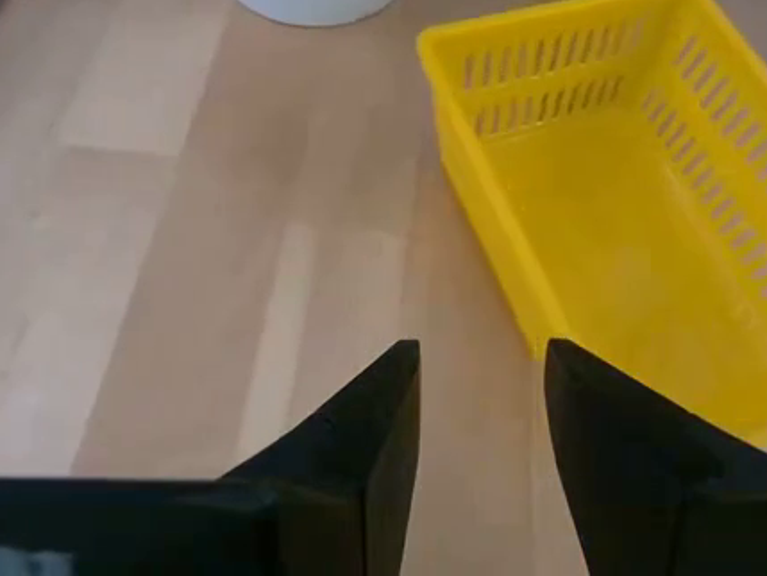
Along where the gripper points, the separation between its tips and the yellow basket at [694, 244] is 12cm.
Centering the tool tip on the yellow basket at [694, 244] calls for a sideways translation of 10cm right.
